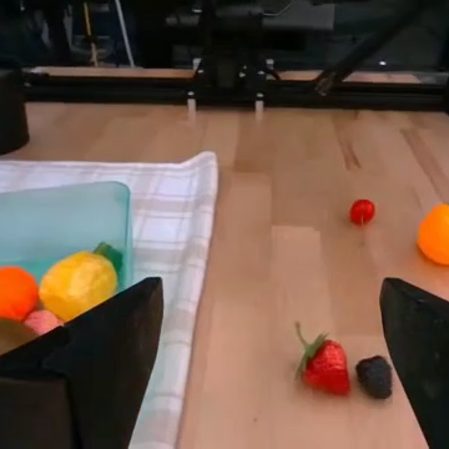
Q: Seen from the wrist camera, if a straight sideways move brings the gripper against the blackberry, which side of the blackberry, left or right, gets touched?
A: Left.
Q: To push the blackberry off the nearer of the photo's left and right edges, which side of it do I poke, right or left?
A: Left.
